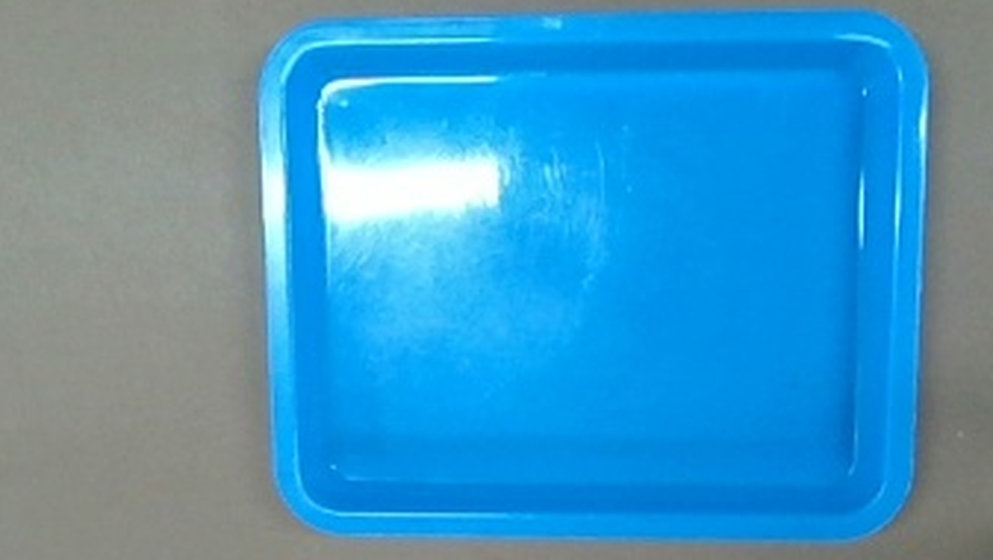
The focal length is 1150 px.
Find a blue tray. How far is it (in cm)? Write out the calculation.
Pixel: (302, 284)
Edge pixels: (266, 275), (920, 275)
Size in the image = 920 − 266 = 654 px
True size ≈ 33.6 cm
Distance from the camera = focal length × true size ÷ size in the image = 1150 × 33.6 ÷ 654 = 59.1 cm
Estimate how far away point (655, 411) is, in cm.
61.7
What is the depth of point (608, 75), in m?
0.590
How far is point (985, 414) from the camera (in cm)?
60.7
